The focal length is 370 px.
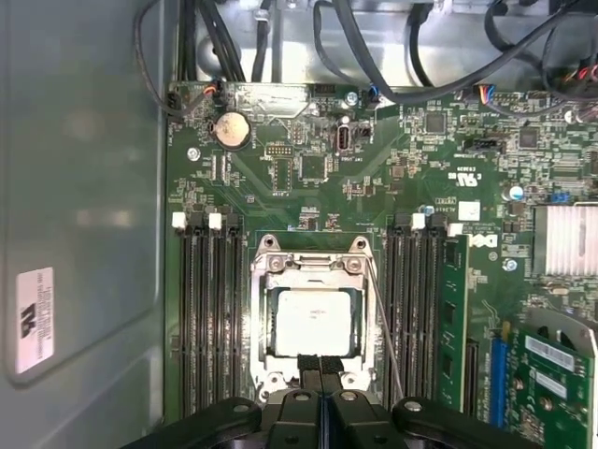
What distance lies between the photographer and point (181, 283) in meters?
0.224

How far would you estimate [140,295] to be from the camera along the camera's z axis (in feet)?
0.647

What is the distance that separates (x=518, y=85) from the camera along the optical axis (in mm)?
236

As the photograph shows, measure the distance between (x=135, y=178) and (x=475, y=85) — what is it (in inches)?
7.75

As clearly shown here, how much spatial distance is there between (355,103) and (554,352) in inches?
6.75

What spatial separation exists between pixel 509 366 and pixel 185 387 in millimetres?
196

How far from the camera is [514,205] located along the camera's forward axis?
0.737 ft

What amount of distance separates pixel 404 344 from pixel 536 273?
9.3cm

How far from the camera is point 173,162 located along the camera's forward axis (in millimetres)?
225

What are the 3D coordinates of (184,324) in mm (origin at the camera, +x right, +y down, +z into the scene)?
(-70, 58, 225)

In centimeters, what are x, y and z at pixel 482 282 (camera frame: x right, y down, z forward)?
(11.5, 3.4, 23.0)

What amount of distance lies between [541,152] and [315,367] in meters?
0.195

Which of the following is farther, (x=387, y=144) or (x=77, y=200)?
(x=387, y=144)

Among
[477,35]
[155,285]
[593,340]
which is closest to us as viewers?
[593,340]

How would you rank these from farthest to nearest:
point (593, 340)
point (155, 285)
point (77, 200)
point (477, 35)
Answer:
1. point (477, 35)
2. point (155, 285)
3. point (593, 340)
4. point (77, 200)

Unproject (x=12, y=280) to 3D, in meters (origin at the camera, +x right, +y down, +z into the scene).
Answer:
(-0.083, 0.015, 0.106)

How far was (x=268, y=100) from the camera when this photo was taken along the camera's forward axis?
0.740 ft

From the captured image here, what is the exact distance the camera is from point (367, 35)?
9.40 inches

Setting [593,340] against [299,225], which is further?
[299,225]

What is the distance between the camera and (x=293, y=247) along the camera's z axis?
228 mm

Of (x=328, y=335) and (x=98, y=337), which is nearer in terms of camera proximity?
(x=98, y=337)

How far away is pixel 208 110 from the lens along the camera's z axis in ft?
0.739

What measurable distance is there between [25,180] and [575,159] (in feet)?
0.927
